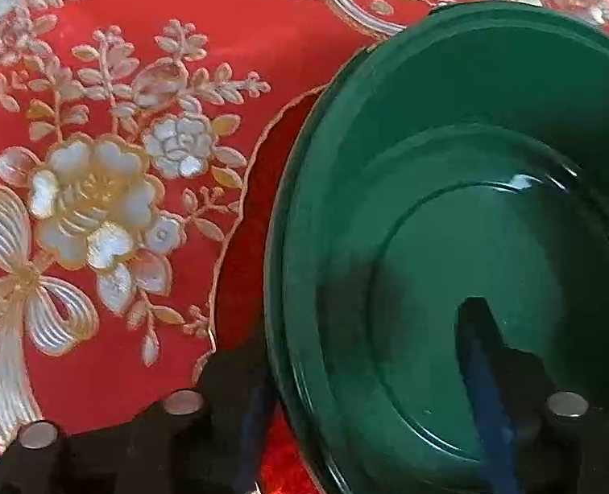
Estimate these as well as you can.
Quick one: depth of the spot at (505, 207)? Roughly 16.1 cm.
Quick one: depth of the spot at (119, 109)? Roughly 18.0 cm.
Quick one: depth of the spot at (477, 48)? Roughly 12.7 cm.
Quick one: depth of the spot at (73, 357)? Roughly 15.0 cm.
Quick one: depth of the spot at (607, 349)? Roughly 15.8 cm.
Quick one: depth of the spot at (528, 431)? Roughly 7.2 cm.
